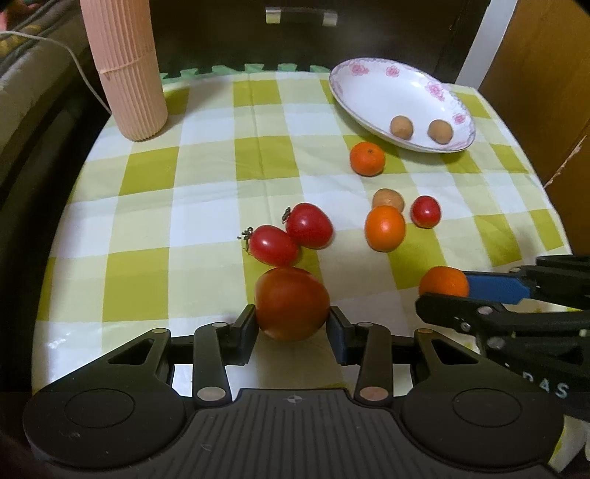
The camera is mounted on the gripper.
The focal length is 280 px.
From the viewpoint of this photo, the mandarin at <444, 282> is 14.5 cm away.
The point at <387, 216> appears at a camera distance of 19.7 cm.
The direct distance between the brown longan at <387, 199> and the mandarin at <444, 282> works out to 9.2 cm.
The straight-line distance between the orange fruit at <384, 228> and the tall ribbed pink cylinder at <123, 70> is 25.8 cm.
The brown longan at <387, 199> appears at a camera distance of 21.4 cm.
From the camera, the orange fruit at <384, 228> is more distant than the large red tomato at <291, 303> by 6.3 cm.
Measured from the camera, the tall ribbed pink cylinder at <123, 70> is 16.7 cm away.
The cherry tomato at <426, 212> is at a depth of 21.6 cm.
